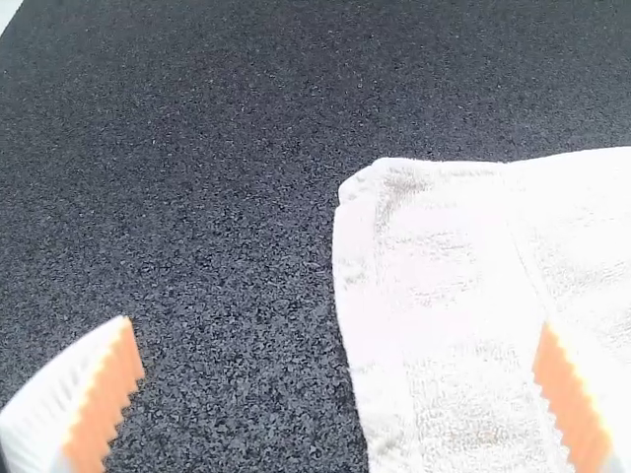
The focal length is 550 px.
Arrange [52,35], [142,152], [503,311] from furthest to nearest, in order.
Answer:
1. [52,35]
2. [142,152]
3. [503,311]

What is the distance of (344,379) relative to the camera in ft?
0.640

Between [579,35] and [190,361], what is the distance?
35.0 centimetres

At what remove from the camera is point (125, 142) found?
0.908ft

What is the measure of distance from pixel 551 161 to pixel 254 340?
6.81 inches

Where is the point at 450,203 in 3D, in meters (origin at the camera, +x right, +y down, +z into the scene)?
(0.048, -0.019, 0.241)

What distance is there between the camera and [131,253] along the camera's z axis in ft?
0.754

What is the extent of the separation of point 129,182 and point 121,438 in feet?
0.440

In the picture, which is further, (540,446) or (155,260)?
(155,260)

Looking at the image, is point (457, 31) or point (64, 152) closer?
point (64, 152)

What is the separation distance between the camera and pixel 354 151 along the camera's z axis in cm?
26.6

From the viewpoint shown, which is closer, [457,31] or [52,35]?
[457,31]

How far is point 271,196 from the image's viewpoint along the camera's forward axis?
9.79 inches

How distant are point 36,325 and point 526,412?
20.9 centimetres

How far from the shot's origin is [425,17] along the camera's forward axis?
0.353 m

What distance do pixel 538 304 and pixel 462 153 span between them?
3.64 inches

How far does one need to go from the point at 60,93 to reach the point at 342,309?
259mm

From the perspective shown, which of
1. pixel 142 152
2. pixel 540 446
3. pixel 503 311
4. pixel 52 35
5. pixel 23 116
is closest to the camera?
pixel 540 446

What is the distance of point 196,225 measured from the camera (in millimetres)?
239

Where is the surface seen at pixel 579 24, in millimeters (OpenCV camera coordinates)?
(189, -178, 363)

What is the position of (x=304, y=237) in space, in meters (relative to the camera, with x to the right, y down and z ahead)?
(-0.017, -0.003, 0.234)

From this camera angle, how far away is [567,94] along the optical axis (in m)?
0.300

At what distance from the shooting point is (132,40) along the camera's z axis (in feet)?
1.143
